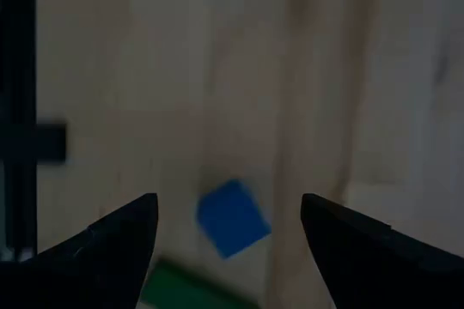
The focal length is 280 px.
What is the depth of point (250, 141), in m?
0.17
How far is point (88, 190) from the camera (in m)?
0.18
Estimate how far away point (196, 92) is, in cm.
17.3
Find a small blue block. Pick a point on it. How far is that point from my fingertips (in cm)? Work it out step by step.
Where the fingertips would meet: pixel (232, 202), depth ≈ 10.9 cm
Small blue block: pixel (230, 219), depth ≈ 15.3 cm
Forward = object depth − fingertip depth = 15.3 − 10.9 = 4.4 cm
Right of the fingertips ≈ 0.3 cm
Down from the fingertips ≈ 1.7 cm
Distance = √(forward² + right² + down²) = √(4.4² + 0.3² + 1.7²) = 4.7 cm
